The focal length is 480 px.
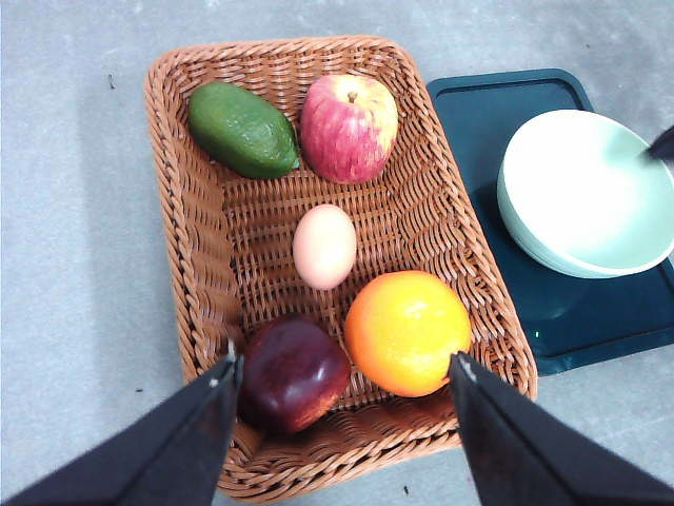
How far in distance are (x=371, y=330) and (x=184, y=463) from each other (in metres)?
0.20

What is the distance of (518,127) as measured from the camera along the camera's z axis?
44.4 centimetres

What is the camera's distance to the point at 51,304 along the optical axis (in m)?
0.32

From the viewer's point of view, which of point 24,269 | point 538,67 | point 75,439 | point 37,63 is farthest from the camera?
point 538,67

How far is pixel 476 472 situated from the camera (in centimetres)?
10.8

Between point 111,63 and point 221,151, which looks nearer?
point 221,151

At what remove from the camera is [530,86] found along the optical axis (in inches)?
18.24

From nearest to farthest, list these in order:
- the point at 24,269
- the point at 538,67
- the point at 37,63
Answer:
the point at 24,269
the point at 37,63
the point at 538,67

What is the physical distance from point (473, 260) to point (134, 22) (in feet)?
1.18

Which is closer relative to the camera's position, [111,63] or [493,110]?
[111,63]

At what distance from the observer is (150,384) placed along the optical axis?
31.1cm

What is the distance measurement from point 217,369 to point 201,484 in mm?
25

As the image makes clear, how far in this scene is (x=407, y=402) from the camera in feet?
1.02

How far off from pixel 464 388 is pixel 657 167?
1.168 ft

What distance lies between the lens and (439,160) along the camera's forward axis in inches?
13.40

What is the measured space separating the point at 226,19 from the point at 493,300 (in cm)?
34.8

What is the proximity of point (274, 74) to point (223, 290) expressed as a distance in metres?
0.17

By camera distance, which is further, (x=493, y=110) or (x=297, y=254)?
(x=493, y=110)

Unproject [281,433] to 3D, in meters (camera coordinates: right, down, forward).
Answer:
(-0.038, 0.101, 0.268)

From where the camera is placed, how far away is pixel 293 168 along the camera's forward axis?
351 mm

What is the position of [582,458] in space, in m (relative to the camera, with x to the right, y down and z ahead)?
(0.038, 0.033, 0.078)

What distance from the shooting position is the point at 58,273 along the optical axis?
33.0 cm

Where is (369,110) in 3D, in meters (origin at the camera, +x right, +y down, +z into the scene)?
(0.012, -0.095, 0.321)
